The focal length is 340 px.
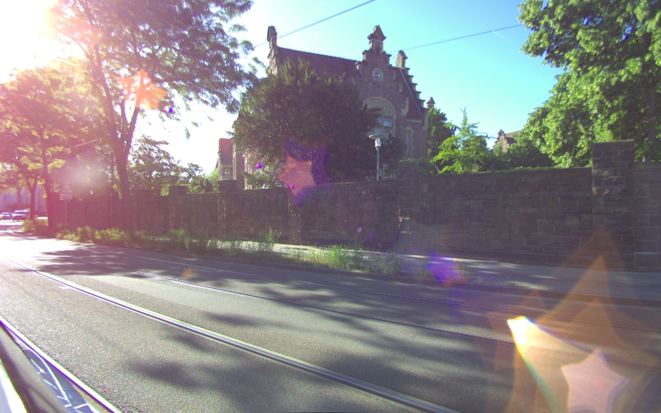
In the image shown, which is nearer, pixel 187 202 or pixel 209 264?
pixel 209 264

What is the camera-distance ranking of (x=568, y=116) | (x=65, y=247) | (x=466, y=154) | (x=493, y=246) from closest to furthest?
(x=493, y=246) → (x=568, y=116) → (x=65, y=247) → (x=466, y=154)

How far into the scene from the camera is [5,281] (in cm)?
761

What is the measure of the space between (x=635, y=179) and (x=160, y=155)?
4636cm

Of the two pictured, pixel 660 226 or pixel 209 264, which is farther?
pixel 209 264

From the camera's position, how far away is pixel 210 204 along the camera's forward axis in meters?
17.1

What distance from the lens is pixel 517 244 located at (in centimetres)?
871

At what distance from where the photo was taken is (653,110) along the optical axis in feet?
45.9

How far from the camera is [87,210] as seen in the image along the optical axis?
28040 mm

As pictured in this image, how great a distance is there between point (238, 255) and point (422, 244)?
18.5ft

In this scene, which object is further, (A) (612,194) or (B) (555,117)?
(B) (555,117)

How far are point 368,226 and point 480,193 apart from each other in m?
3.66

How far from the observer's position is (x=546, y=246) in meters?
8.31

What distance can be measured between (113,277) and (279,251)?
4957mm

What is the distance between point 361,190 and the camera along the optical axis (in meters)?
11.6

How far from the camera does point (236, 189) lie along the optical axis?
16.7 metres

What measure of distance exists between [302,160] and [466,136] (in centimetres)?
3133

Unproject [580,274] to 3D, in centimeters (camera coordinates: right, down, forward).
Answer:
(530, 140, 714)

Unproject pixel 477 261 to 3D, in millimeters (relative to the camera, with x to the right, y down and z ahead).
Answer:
(3958, 1425, 8956)

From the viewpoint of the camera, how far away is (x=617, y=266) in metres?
7.47

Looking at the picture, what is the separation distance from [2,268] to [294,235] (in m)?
8.62

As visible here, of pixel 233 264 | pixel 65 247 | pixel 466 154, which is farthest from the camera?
pixel 466 154

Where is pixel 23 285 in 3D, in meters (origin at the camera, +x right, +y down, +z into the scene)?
(-6.27, 1.63, 7.14)
